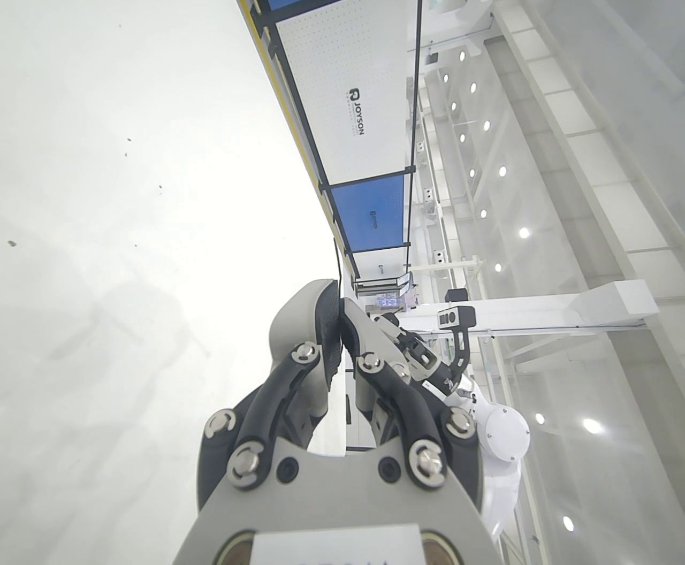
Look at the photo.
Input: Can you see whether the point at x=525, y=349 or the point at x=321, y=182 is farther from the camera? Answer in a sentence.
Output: Between the point at x=525, y=349 and the point at x=321, y=182, the more distant from the lens is the point at x=525, y=349.
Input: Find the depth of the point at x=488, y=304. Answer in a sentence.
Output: Along the camera's viewing axis, the point at x=488, y=304 is 12.7 feet out.
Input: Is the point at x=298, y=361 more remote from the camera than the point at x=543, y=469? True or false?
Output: false
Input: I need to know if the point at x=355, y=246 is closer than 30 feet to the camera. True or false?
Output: true
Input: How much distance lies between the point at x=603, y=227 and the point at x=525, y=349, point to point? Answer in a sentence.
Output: As the crow flies, the point at x=603, y=227 to the point at x=525, y=349 is 8.4 feet.
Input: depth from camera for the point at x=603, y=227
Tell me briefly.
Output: The point at x=603, y=227 sits 12.1 feet from the camera.
